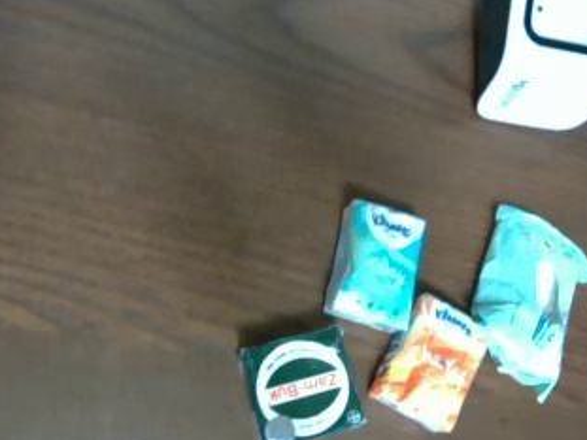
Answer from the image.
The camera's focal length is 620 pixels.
### What's the minimum gripper opening that fits around the tissue packet at (536, 267)? Answer in cm.
Approximately 6.0 cm.

### Width of the orange packet at (436, 352) please. Answer in cm.
Approximately 5.4 cm.

### Depth reading at the tissue packet at (536, 267)? Answer in cm.
Approximately 40.1 cm.

